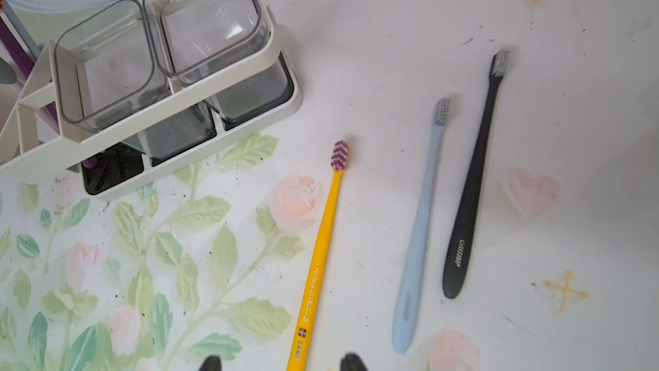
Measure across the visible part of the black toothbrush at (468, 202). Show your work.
Actual span ≈ 18.5 cm
Edges: (449, 298), (498, 52)
Apparent span = √((498 - 449)² + (298 - 52)²) = 251 px
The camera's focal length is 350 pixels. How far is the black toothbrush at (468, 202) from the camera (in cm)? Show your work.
Distance = focal length · actual span / apparent span = 350 · 18.5 / 251 = 25.8 cm
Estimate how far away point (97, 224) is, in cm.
35.2
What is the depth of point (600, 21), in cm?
27.4
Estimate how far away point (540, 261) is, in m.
0.250
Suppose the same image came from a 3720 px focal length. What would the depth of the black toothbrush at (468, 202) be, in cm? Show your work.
Distance = focal length · actual span / apparent span = 3720 · 18.5 / 251 = 274.2 cm
